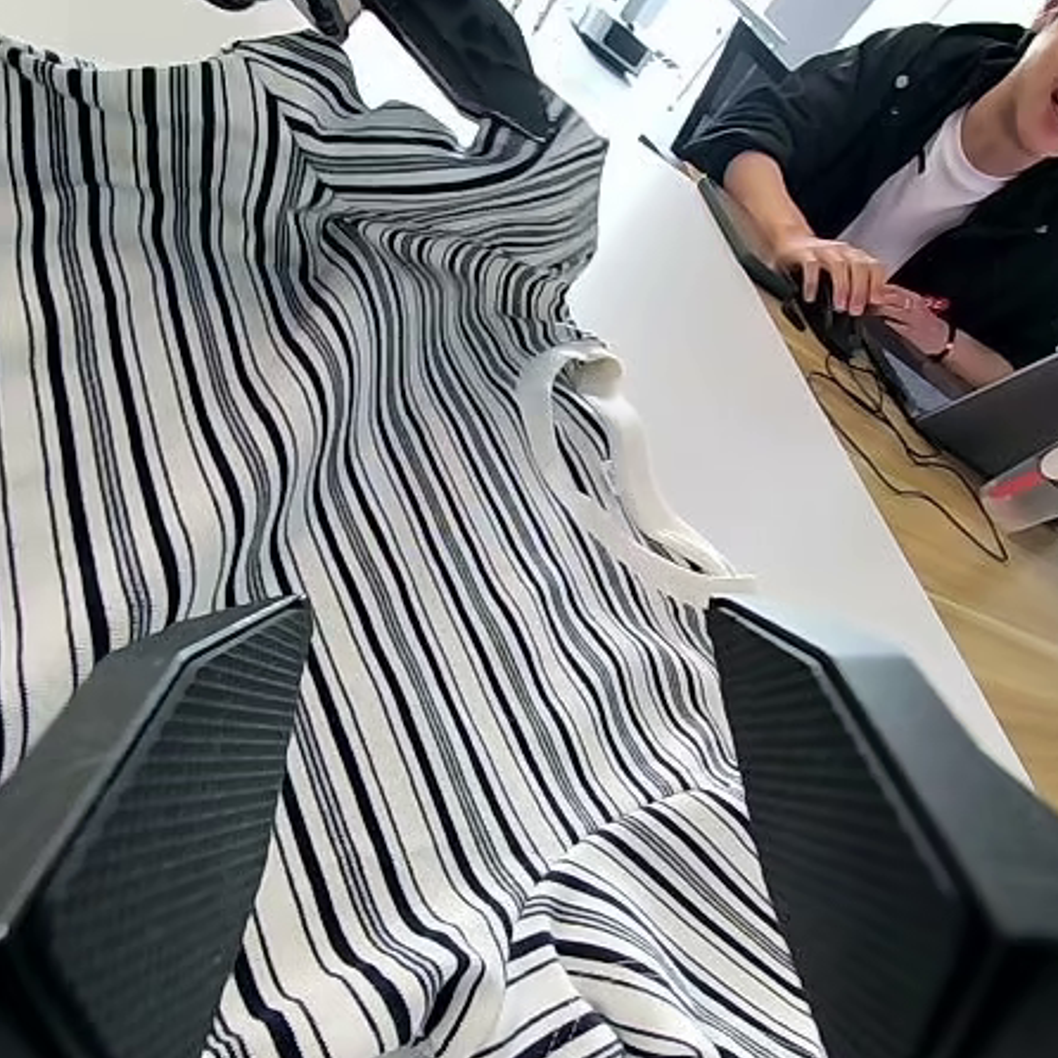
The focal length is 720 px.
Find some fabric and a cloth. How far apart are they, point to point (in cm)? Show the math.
Fabric: at (928, 198), depth ≈ 83.6 cm
Cloth: at (852, 115), depth ≈ 83.8 cm
Gap across the image ≈ 13.1 cm
Depth gap = 83.8 - 83.6 = 0.2 cm
Distance = √(gap across the image² + depth gap²) = √(13.1² + 0.2²) = 13.1 cm
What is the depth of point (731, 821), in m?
0.224
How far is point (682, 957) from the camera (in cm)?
19.5
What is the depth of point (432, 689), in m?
0.197
